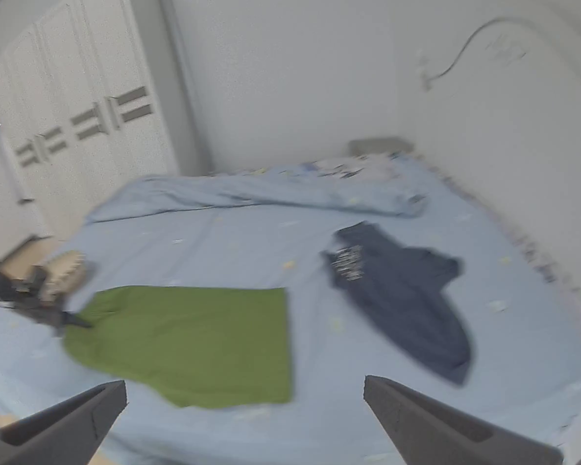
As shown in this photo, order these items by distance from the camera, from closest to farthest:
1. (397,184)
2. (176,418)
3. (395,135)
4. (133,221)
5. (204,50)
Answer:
1. (176,418)
2. (397,184)
3. (133,221)
4. (204,50)
5. (395,135)

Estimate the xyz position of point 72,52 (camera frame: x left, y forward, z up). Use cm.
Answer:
(136.3, 110.8, 127.6)

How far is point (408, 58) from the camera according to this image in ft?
4.76

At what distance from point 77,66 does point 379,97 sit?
7.073ft

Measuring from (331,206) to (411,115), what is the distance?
1191 millimetres

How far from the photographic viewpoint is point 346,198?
911 millimetres

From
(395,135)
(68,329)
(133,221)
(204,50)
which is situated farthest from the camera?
(395,135)

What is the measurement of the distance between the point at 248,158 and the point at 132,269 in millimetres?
1546

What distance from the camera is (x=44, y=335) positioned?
46.0cm

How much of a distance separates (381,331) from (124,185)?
1.72m

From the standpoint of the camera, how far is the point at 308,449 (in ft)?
0.96

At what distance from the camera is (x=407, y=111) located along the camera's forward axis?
167.7 centimetres

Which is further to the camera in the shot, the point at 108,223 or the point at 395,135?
the point at 395,135

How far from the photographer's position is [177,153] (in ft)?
5.17

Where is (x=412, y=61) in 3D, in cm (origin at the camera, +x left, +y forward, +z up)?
(-80.0, 141.4, 106.9)

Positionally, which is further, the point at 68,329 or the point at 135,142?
the point at 135,142

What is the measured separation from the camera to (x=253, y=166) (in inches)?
82.61

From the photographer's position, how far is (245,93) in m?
1.82

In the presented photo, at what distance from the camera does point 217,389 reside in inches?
14.35

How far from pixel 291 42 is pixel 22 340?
7.289ft

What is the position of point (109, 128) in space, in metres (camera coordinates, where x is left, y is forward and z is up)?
(1.191, 1.404, 0.750)

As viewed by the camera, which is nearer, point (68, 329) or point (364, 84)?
point (68, 329)

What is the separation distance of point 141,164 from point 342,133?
1512 millimetres
